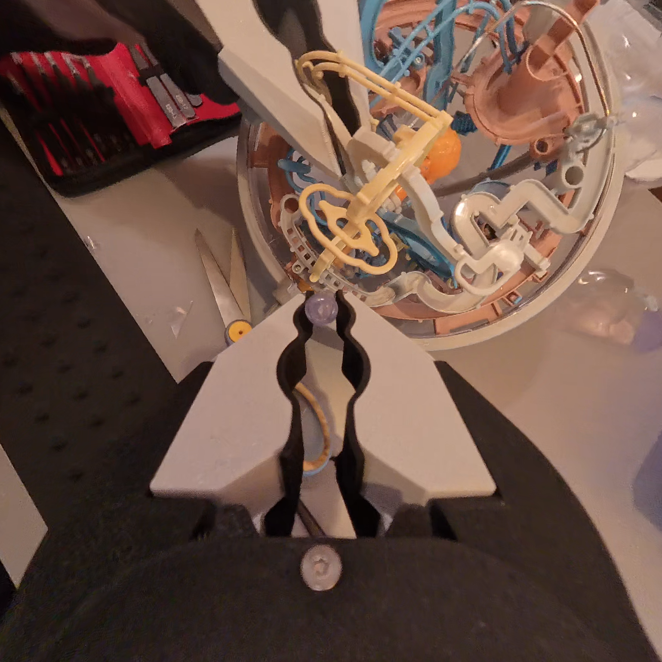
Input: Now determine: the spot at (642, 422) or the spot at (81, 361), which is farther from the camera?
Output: The spot at (642, 422).
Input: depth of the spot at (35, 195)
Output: ~26cm.
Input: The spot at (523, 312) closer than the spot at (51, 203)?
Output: Yes.
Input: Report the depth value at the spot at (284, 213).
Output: ~19cm.
